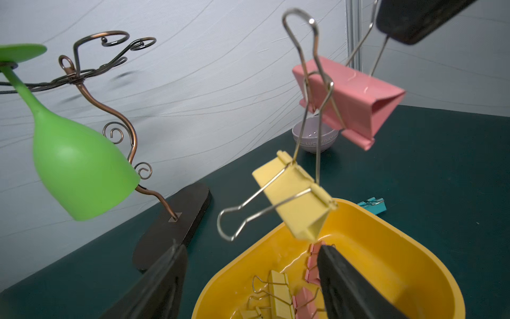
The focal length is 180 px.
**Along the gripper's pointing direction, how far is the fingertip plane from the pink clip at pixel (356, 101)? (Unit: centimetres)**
0.6 cm

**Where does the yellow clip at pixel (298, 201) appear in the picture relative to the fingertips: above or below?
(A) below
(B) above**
(B) above

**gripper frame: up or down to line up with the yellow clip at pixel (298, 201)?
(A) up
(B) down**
(A) up

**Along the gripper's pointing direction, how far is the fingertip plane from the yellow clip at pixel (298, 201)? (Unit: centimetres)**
1.2 cm

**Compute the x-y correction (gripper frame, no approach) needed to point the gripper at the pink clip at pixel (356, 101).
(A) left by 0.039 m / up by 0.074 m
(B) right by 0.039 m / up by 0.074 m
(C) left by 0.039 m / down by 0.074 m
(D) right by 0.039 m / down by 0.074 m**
(B) right by 0.039 m / up by 0.074 m

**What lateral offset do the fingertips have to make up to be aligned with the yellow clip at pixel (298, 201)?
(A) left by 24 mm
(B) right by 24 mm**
(B) right by 24 mm

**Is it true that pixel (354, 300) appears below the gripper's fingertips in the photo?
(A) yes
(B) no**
(A) yes

